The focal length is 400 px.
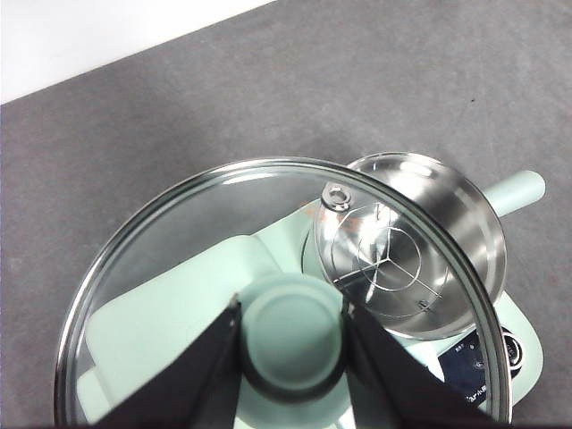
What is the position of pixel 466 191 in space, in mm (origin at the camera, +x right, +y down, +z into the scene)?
(147, -20, 345)

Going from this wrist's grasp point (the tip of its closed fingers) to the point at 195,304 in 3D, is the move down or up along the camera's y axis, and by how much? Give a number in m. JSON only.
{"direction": "down", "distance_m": 0.045}

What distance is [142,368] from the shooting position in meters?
0.316

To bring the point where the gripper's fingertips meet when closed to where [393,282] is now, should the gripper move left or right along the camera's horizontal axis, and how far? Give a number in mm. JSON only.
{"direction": "right", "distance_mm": 84}

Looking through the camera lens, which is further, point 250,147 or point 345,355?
point 250,147

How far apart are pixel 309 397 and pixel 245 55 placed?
1.738 ft

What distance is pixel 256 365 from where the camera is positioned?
0.338 ft

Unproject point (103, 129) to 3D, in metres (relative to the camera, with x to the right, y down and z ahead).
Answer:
(-0.229, -0.104, 0.492)

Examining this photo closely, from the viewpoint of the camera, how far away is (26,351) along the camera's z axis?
0.389 metres

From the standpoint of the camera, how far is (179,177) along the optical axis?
0.477m

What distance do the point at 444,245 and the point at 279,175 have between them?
2.92 inches

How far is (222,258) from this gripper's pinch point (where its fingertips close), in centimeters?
24.2

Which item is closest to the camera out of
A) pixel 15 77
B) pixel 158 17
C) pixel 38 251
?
pixel 38 251

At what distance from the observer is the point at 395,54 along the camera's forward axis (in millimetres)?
586

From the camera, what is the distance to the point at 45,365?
15.21 inches

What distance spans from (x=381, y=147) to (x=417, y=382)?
0.469 metres

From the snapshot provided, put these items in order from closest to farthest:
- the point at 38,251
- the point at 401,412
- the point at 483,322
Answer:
the point at 401,412 < the point at 483,322 < the point at 38,251

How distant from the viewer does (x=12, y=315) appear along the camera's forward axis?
400 millimetres

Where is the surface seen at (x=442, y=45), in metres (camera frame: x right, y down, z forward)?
(0.221, -0.250, 0.601)

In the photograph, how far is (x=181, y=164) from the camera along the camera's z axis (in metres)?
0.484

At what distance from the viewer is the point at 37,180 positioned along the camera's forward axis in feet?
1.502

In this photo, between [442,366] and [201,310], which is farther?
[442,366]

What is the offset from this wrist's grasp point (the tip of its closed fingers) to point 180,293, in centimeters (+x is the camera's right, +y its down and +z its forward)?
(-9.5, 3.7, 21.8)

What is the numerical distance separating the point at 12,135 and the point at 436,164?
47.1 centimetres

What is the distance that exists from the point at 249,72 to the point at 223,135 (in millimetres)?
105

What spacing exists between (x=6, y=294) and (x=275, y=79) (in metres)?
0.397

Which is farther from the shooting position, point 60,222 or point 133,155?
point 133,155
